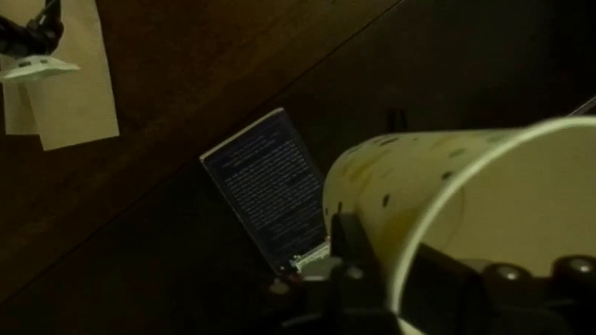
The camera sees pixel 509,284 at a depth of 12.2 cm.
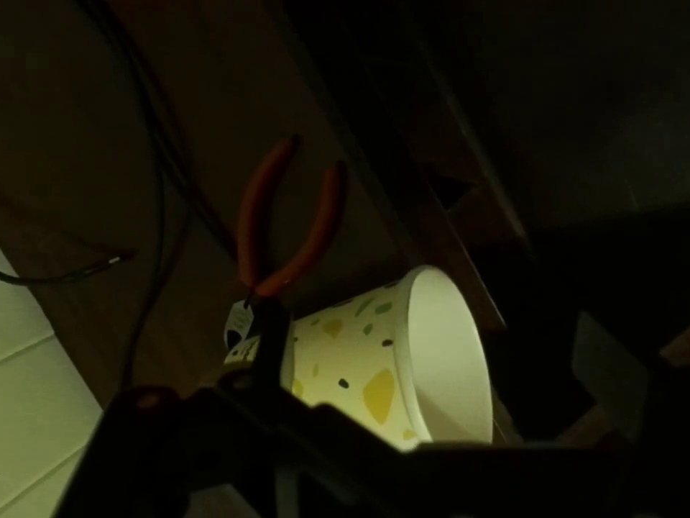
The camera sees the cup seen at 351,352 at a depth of 21.8 cm.
